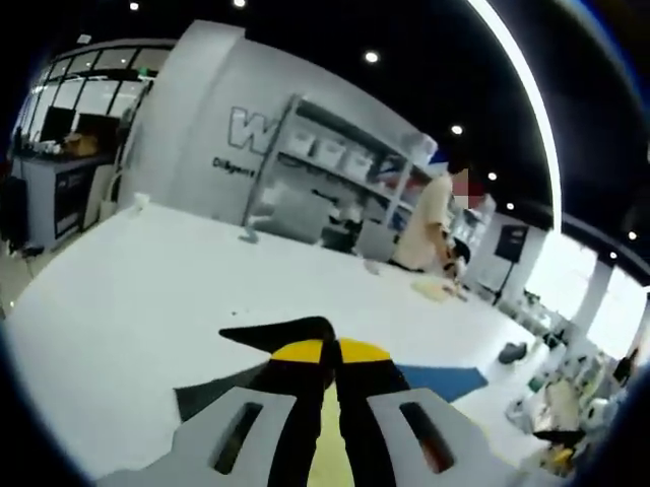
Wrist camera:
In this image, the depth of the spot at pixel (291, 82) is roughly 208 cm.
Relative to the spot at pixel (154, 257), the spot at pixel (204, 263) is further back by 10 cm.
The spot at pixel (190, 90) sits 146 cm from the camera.
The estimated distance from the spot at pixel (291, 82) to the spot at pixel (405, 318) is 273 cm.
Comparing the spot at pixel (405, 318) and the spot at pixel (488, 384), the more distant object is the spot at pixel (405, 318).
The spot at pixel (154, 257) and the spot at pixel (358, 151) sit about 281 cm from each other.
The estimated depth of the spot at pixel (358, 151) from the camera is 276 cm.
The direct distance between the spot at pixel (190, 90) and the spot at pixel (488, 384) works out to 296 cm.
